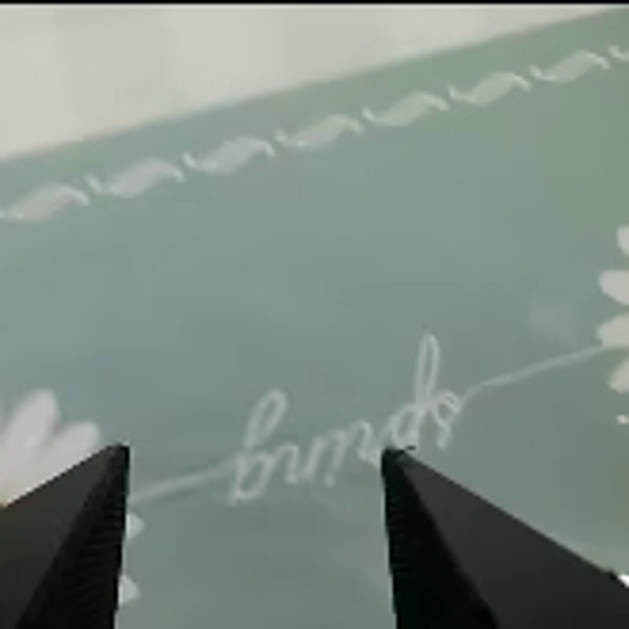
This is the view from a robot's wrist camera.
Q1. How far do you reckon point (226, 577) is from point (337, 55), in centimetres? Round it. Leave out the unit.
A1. 20

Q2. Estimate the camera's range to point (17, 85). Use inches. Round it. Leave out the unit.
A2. 12

